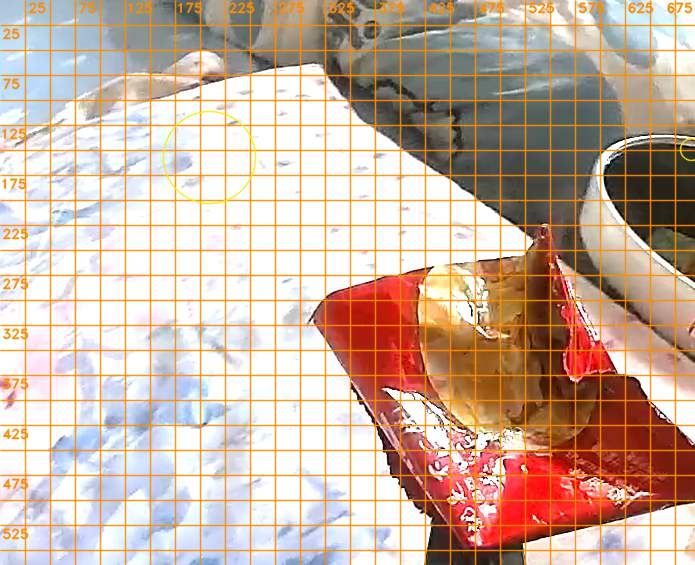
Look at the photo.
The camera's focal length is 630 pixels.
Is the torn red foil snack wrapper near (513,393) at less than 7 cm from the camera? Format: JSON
{"estimate": false}

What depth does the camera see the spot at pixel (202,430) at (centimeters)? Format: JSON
{"estimate_cm": 19.9}

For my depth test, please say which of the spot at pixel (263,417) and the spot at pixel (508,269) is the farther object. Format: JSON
{"estimate": "spot at pixel (263,417)"}

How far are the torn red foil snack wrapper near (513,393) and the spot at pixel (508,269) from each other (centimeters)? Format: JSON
{"estimate_cm": 2.7}

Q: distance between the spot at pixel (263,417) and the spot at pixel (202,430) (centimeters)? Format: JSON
{"estimate_cm": 2.1}

